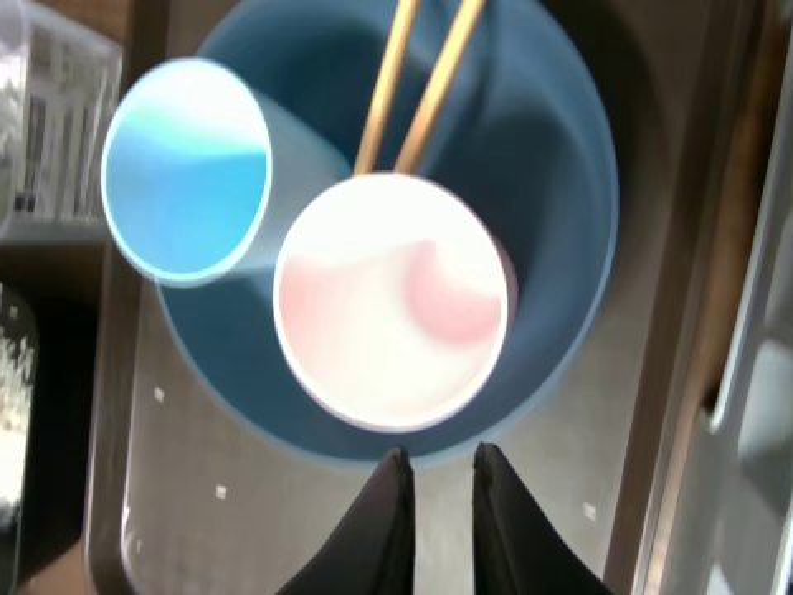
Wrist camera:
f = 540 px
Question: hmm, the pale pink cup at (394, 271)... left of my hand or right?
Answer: Left

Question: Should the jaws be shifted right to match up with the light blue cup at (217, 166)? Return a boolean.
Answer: False

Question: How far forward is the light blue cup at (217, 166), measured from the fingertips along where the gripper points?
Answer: 15.0 cm

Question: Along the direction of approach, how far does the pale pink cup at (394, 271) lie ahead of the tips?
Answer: 13.3 cm

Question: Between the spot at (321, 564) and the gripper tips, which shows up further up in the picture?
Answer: The gripper tips

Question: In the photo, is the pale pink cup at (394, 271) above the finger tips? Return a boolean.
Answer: True

